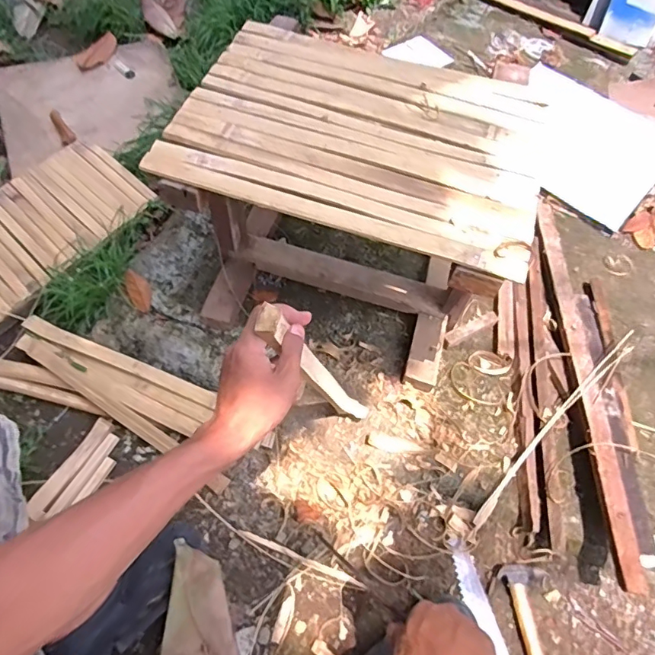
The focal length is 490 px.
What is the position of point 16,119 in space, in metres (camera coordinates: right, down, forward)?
(-0.785, -0.524, 1.224)

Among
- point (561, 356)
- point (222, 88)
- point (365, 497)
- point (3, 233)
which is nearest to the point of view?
point (222, 88)

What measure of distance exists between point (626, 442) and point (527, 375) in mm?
187

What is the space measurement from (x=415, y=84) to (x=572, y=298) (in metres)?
0.529

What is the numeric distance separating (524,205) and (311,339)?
0.456m

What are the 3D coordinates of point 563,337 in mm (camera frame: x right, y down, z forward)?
(457, 20, 941)

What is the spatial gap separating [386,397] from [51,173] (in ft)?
2.930

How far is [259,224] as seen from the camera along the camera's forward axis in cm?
102.6

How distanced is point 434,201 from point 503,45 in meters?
1.109

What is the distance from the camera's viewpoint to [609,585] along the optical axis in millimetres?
790

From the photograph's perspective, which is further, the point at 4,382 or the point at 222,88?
the point at 4,382

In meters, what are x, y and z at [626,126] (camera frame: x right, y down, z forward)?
(0.752, -0.505, 1.220)

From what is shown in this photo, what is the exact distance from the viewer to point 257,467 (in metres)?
0.857

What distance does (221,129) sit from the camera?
0.664 m

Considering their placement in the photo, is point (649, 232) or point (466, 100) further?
point (649, 232)

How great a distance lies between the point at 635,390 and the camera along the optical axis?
920mm

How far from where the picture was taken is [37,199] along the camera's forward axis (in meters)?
1.062

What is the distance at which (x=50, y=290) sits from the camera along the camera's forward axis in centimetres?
91.4

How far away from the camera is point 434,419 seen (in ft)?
2.833

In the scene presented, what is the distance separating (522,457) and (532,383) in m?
0.141

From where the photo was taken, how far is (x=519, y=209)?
2.080 feet

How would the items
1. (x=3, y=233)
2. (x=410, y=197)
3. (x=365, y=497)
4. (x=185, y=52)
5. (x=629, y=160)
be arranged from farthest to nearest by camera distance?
1. (x=185, y=52)
2. (x=629, y=160)
3. (x=3, y=233)
4. (x=365, y=497)
5. (x=410, y=197)
